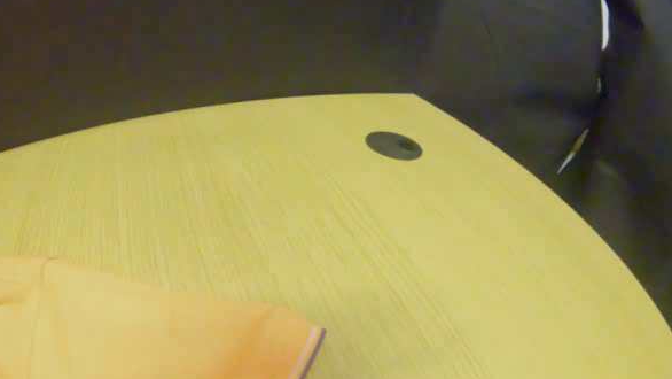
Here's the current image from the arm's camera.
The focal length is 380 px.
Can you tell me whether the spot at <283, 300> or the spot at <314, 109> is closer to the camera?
spot at <283, 300>
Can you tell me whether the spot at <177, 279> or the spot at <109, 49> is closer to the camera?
spot at <177, 279>
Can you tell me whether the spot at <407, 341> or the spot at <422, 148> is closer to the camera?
spot at <407, 341>
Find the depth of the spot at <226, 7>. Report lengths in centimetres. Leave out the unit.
30.3
